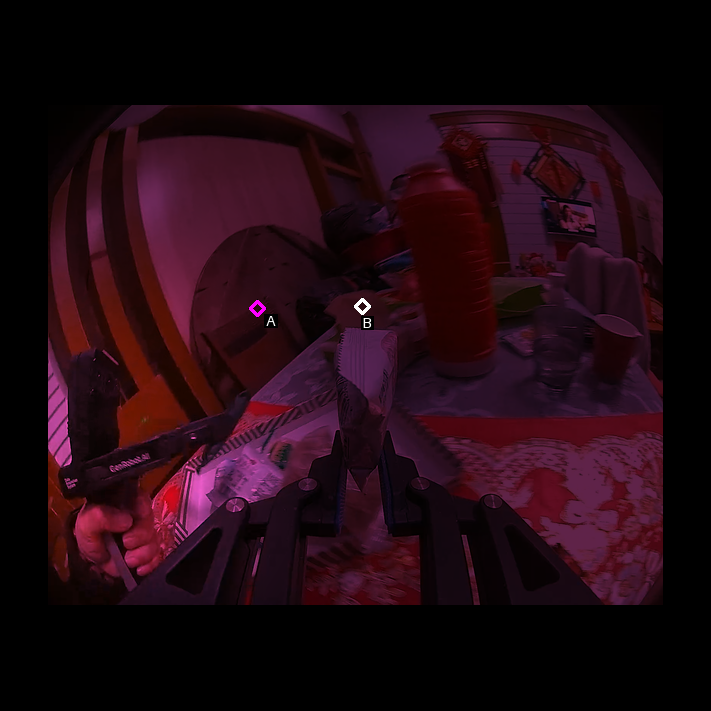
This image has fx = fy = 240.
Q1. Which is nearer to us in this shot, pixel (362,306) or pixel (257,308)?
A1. Pixel (362,306).

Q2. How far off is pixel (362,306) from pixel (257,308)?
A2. Roughly 718 millimetres.

